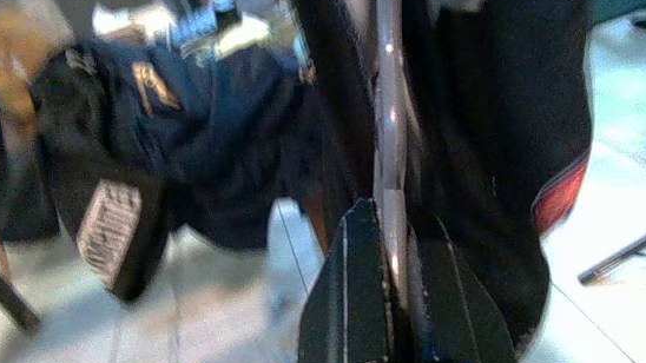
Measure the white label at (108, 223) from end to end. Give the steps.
True size ≈ 12.0 cm
Opposite edges: (92, 268), (124, 184)
Size in pixels = √((124 − 92)² + (268 − 184)²) = 90 px
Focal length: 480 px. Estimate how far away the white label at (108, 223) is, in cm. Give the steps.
Distance = focal length × true size ÷ size in pixels = 480 × 12.0 ÷ 90 = 64.0 cm
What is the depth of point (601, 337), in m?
0.902
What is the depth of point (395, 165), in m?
0.090
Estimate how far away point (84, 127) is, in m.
0.601
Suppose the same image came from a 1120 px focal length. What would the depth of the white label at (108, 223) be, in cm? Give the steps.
Distance = focal length × true size ÷ size in pixels = 1120 × 12.0 ÷ 90 = 149.3 cm
